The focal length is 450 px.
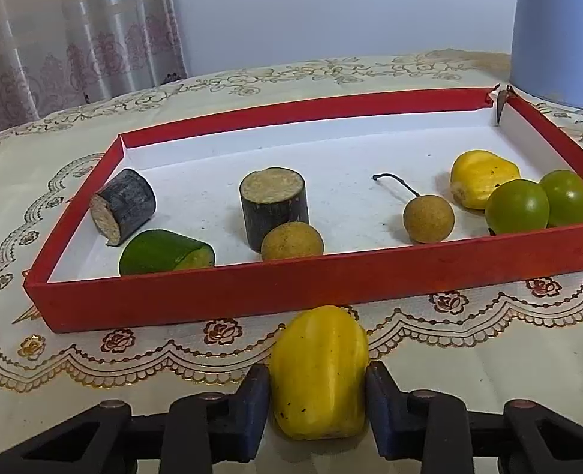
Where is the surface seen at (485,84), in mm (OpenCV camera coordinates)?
(222, -181, 468)

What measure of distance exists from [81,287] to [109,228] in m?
0.079

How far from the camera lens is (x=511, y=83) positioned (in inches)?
18.56

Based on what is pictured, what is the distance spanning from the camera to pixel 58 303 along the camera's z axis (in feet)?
0.645

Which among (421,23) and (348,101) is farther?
(421,23)

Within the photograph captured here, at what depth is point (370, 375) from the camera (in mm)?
130

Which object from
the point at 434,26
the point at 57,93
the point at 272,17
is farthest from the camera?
the point at 272,17

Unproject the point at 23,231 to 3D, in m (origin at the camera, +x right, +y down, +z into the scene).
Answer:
(-0.211, -0.007, 0.309)

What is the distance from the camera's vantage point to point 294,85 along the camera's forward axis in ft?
1.636

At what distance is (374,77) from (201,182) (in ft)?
0.968

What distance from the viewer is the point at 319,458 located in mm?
142

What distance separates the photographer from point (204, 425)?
8.5cm

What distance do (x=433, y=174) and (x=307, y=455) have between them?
0.692 feet

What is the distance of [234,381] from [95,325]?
81 mm

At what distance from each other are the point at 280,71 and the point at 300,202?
39.4 centimetres

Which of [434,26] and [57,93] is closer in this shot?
[57,93]

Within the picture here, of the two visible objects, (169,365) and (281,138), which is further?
(281,138)

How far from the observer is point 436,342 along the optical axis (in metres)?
0.180

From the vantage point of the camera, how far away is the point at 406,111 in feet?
1.119

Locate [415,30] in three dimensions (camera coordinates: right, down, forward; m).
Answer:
(0.308, -0.534, 1.034)

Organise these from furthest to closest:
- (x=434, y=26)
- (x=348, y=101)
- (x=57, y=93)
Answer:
(x=434, y=26)
(x=57, y=93)
(x=348, y=101)

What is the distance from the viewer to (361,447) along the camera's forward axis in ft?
0.467

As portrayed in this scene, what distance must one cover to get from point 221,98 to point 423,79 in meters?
0.234
